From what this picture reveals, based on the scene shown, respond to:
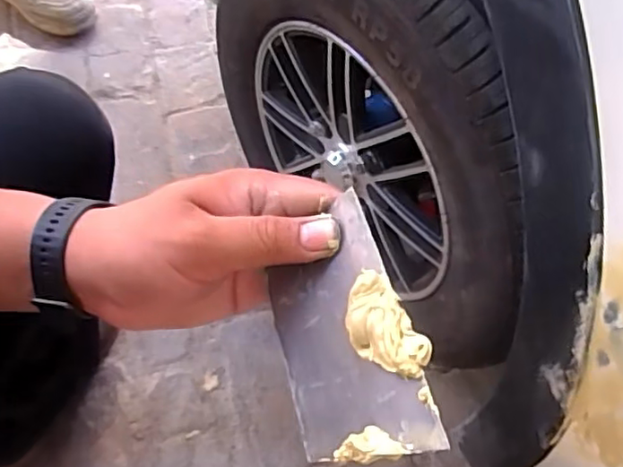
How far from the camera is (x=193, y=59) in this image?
114.9cm

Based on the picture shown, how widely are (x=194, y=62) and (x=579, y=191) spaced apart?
0.946 metres

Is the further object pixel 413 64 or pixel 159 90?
pixel 159 90

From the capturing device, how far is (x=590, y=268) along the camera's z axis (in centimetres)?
33.6

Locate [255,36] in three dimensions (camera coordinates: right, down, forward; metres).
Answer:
(-0.068, -0.237, 0.732)

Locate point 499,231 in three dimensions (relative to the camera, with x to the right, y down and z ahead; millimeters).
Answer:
(158, -1, 517)

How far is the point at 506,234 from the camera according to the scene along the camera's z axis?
1.686 feet

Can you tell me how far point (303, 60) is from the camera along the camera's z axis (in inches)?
27.34

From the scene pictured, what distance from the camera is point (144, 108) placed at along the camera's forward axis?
108.7 centimetres

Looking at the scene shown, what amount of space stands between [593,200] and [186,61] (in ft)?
3.162

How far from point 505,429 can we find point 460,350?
0.625ft

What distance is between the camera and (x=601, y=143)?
0.304 meters

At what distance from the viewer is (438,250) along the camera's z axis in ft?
2.151

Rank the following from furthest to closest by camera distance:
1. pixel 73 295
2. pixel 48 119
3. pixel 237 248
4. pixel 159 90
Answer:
pixel 159 90 → pixel 48 119 → pixel 73 295 → pixel 237 248

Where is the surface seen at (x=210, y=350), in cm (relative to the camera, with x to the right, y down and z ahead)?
(-15.1, 17.4, 89.5)

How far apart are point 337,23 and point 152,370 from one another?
553 millimetres

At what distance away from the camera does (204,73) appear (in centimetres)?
113.1

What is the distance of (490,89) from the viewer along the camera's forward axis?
1.553ft

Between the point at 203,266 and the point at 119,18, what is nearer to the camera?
the point at 203,266

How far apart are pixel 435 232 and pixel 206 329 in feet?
1.369

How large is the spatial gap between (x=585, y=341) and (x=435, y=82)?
0.238 meters

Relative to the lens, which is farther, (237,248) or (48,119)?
(48,119)

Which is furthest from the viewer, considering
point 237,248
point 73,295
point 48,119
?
point 48,119
